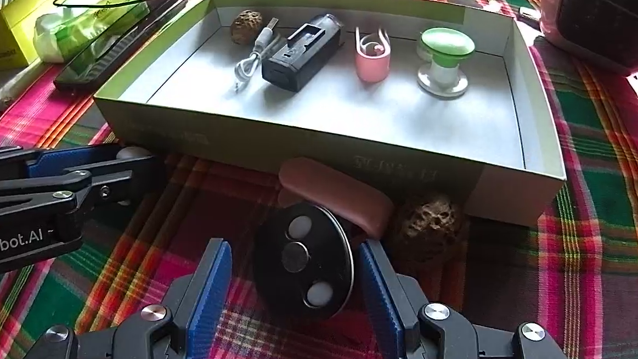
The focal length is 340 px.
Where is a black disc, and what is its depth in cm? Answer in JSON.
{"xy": [304, 265], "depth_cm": 10.9}
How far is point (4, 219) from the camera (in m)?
0.071
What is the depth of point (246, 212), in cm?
15.5
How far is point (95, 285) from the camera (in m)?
0.137
